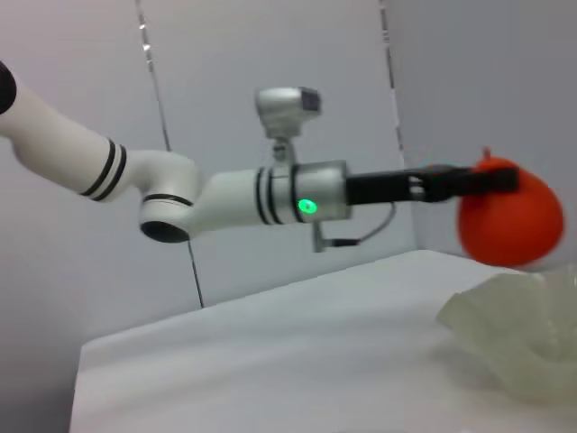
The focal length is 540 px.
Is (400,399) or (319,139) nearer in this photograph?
(400,399)

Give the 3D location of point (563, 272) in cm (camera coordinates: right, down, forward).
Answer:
(27.0, 5.5, 55.4)

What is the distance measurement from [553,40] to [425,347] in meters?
0.394

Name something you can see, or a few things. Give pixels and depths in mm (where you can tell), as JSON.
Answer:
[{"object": "plate", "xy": [514, 338], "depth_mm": 525}, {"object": "orange", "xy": [509, 212]}]

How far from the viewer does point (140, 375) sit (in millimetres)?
652

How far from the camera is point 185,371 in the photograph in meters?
0.638

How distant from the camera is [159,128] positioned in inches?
33.10

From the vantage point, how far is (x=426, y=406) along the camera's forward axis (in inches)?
18.16

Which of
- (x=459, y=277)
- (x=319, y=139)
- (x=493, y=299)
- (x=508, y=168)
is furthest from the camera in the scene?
(x=319, y=139)

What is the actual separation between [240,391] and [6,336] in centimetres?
43.2

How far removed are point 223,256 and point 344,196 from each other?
433 millimetres

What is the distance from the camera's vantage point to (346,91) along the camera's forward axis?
3.063 ft

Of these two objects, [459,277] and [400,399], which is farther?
[459,277]

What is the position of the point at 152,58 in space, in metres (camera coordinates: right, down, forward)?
(-0.213, -0.239, 0.824)

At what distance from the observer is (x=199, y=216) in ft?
1.783

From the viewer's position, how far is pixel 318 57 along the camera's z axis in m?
0.912

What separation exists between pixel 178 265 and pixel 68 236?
0.168m

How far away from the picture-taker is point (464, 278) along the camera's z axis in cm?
78.9
